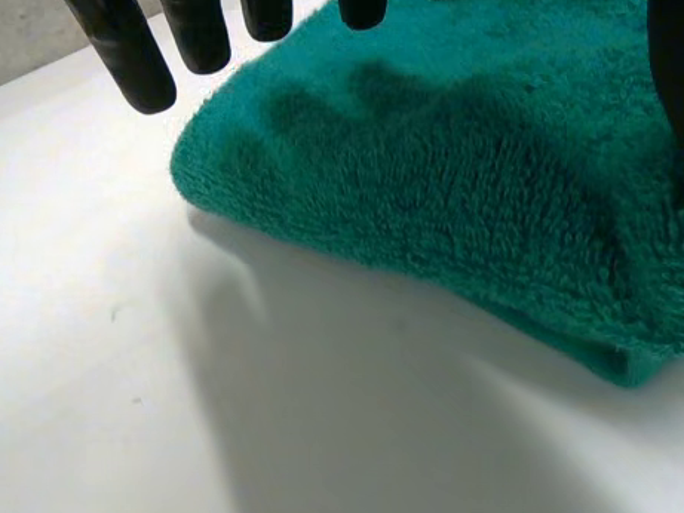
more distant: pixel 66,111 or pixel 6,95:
pixel 6,95
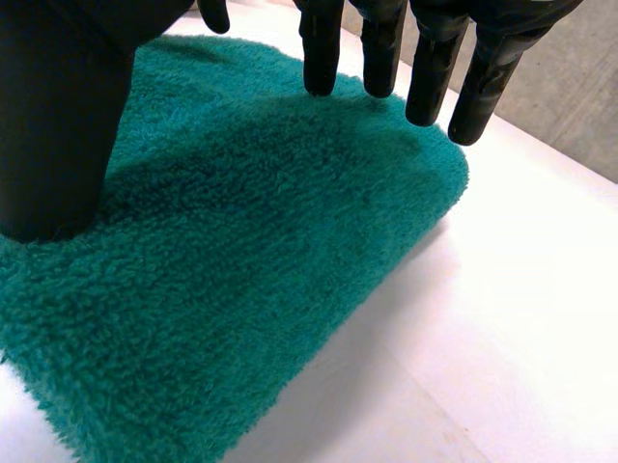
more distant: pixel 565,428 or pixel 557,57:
pixel 557,57
